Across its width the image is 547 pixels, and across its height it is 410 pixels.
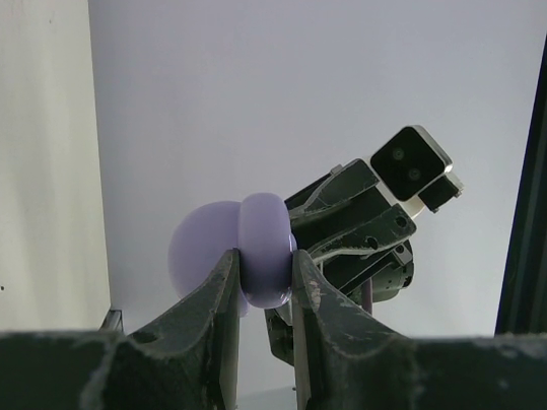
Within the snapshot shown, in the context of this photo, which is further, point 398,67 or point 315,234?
point 398,67

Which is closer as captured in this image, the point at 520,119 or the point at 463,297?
the point at 520,119

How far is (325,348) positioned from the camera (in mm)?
63

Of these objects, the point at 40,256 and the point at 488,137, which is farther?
the point at 488,137

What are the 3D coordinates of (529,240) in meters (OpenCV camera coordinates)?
(1.293, 0.177, 1.986)

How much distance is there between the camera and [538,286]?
196.6cm

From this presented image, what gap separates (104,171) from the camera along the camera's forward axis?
74.9 cm

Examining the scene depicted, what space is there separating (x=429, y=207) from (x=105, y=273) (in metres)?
0.62

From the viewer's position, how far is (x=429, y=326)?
3.132 feet

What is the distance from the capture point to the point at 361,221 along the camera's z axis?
9.35 inches

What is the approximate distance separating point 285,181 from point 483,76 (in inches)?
18.78

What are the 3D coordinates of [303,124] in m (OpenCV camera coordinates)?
(0.061, -0.161, 0.792)

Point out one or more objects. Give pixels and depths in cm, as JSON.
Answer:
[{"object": "lilac round plastic charging case", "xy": [266, 227], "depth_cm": 14.1}]

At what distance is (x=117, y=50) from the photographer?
2.314ft

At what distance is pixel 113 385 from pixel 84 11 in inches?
27.98

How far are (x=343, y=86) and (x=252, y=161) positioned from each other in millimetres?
236

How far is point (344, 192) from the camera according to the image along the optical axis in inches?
9.55

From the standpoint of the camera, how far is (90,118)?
0.64m
